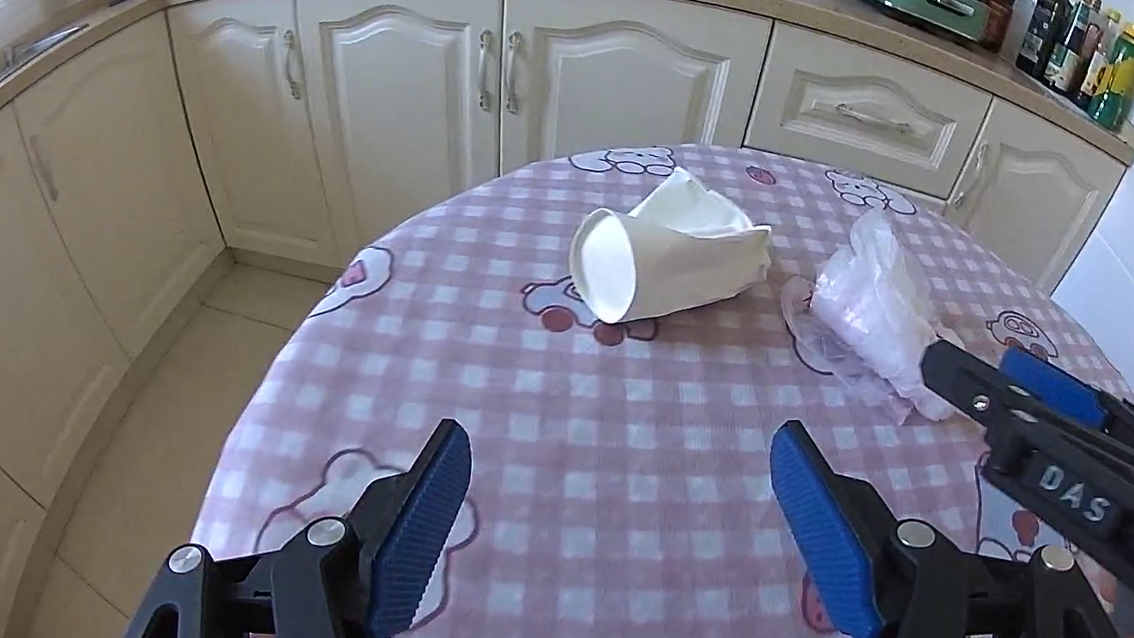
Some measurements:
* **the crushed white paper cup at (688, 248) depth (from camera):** 23.5 centimetres
